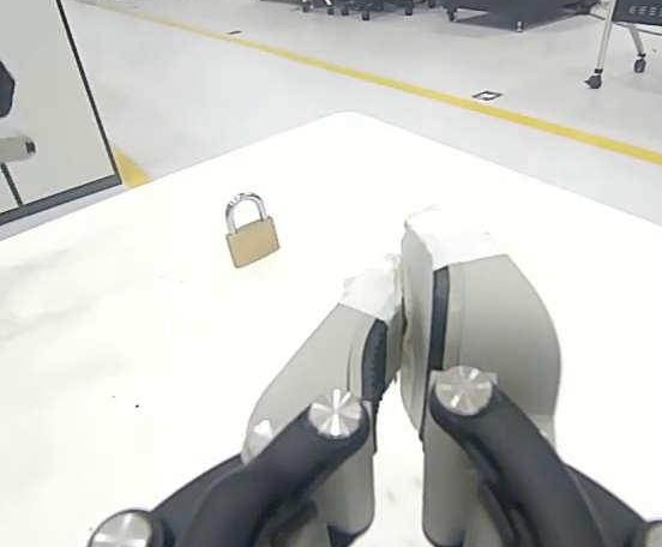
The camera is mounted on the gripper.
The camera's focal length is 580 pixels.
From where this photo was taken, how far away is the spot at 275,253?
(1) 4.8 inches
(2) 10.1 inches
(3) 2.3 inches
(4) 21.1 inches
4
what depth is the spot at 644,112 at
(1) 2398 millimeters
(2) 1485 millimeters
1
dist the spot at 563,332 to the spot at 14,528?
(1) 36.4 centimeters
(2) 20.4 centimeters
1
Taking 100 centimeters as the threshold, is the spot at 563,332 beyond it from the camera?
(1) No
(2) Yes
1
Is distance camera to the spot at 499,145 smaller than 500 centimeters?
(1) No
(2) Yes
2
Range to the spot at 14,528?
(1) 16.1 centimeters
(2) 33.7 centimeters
2
